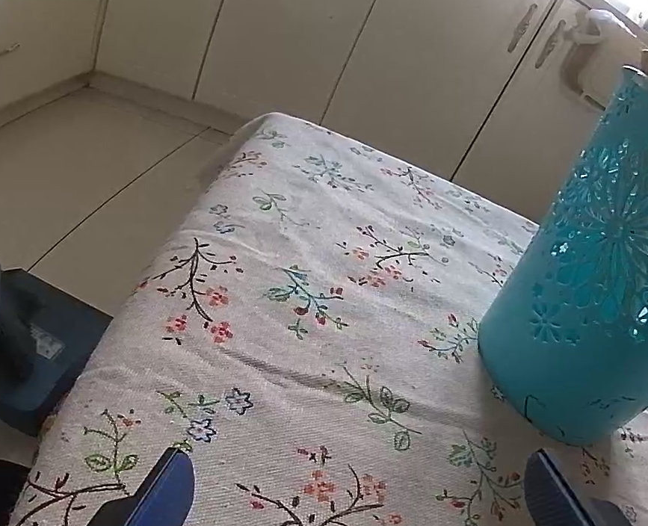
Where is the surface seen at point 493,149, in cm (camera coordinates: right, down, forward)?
(43.0, -30.3, 111.2)

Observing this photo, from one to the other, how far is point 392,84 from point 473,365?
1.014 meters

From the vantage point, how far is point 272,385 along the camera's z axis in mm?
165

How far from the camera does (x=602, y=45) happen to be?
79.7cm

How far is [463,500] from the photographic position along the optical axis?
0.153 meters

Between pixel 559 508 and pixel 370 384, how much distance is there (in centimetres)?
10.6

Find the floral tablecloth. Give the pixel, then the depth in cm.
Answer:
(285,307), 19.9 cm

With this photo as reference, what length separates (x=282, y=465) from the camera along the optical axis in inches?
5.54

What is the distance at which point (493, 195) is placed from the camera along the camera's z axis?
117.8 centimetres

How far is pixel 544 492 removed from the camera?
9.1 cm

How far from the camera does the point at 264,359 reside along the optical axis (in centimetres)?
17.3

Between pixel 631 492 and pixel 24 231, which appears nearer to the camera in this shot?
pixel 631 492

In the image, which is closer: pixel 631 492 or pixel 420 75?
pixel 631 492

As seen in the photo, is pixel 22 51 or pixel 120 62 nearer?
pixel 22 51

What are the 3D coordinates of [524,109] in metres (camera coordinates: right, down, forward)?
(0.487, -0.399, 1.031)

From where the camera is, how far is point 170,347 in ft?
0.526

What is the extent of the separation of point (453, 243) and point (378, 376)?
0.148m

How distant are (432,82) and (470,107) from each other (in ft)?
0.369
